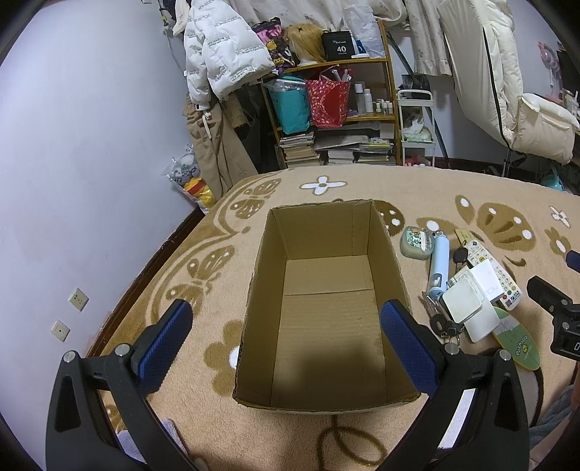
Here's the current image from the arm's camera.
Input: How much farther off is the spot at 350,191 than the open cardboard box at 326,308 (centimeters)?
Output: 19.7
Input: Is the spot at 319,281 at a shallower depth than the spot at 206,286?
Output: Yes
Input: From where this photo was taken, how far away is the spot at 110,269 (centimeters)?
Output: 86.3
Input: Which would the camera see as farther away: the tan carpet at 453,188 or the spot at 179,70?
Output: spot at 179,70
Input: What's the length of the vector from the tan carpet at 453,188 to the open cardboard box at 326,308 (centimeters)?
Output: 42.0
Input: Can you estimate how far the spot at 179,70 is from the spot at 110,269 (centimeters)?
Output: 129.2
Input: What is the distance between the camera and the spot at 330,363 (centimeters)?
Output: 23.4
